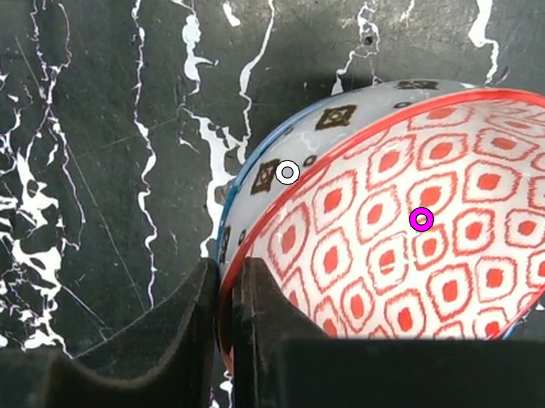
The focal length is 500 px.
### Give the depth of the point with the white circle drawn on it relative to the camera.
Relative to the camera, the point with the white circle drawn on it sits at a depth of 12.2 centimeters.

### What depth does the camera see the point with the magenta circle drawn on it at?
The camera sees the point with the magenta circle drawn on it at a depth of 18.8 centimeters.

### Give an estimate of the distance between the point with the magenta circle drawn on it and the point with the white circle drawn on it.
The vector from the point with the magenta circle drawn on it to the point with the white circle drawn on it has a length of 8.5 centimeters.

